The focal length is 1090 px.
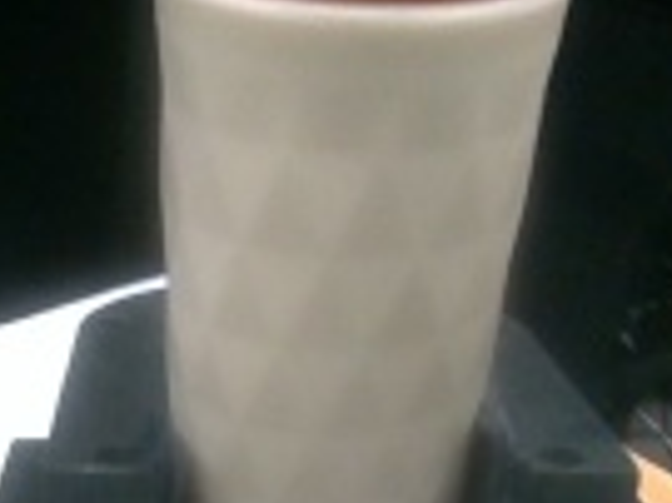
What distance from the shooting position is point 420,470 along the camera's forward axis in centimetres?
8.0

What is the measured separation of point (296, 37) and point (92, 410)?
35 mm

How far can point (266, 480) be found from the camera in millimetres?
78

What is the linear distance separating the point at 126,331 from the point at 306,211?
0.04 meters

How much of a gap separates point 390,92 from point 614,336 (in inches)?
63.97

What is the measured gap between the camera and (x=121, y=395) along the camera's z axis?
0.09 meters

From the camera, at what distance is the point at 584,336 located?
157.3cm

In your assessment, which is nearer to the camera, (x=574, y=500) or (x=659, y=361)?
(x=574, y=500)

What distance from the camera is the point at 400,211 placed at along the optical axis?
6.8 cm

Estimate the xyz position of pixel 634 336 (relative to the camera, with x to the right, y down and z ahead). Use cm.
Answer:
(47.0, 13.9, 178.4)

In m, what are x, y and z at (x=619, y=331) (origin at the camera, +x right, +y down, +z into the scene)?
(0.419, 0.123, 1.677)

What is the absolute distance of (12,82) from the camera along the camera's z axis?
932 millimetres

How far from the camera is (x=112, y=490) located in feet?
0.24

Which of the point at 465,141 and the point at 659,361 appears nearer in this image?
the point at 465,141

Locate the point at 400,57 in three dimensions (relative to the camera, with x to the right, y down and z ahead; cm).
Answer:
(0.3, -1.1, 6.3)

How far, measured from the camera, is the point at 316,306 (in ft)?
0.23

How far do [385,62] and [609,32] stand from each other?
137.9cm

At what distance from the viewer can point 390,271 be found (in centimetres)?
7.0

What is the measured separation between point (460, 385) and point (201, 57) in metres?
0.03

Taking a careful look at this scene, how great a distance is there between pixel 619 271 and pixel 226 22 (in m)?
1.52
